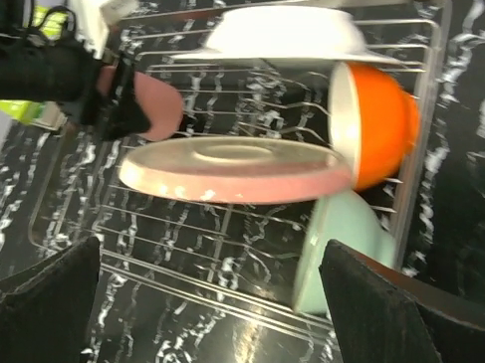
How far does the TCP still need to travel forward to reach the level of the pale green bowl at 343,218?
3.6 in
How far must the jaws travel forward to reach the level of the peach-pink plate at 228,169?
4.9 in
Moving forward 3 in along where it's aimed, does the hand stay short of the orange bowl at 373,114? Yes or no?
yes
Relative to the gripper, how far over to the left or right is the pale green bowl at 343,218?
3.9 in right
Side offset from my fingertips to the peach-pink plate?
0.6 in right
Left/right offset of the orange bowl at 373,114 with respect to the end effector?
5.0 in right
